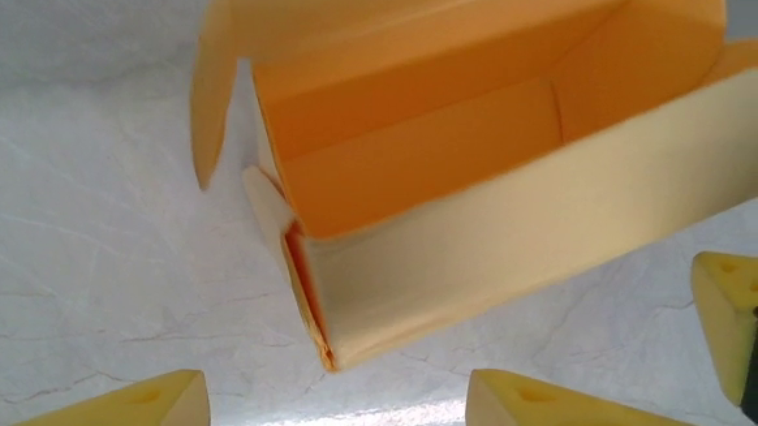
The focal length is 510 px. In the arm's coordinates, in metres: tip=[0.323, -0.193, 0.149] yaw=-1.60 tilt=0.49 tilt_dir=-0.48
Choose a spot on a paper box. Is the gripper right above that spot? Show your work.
Paper box: pixel (483, 189)
Going straight down, the gripper lands at: (307, 348)
Gap right in the image: about 0.039 m
Gap up in the image: about 0.038 m
Image right, in the arm's axes = (cos(yaw), sin(yaw)) = (cos(-1.60), sin(-1.60)) = (-0.029, -1.000)
Image up, in the arm's axes = (-sin(yaw), cos(yaw)) = (1.000, -0.029)
Move = gap right * image right + gap up * image up = 0.039 * (-0.029, -1.000) + 0.038 * (1.000, -0.029) = (0.037, -0.040) m
New position = tip + move = (0.323, -0.193) + (0.037, -0.040) = (0.360, -0.233) m
Distance to move = sqrt(0.037^2 + (-0.040)^2) = 0.054 m
Lined up (within 0.02 m)? 0.054 >= 0.02, so no
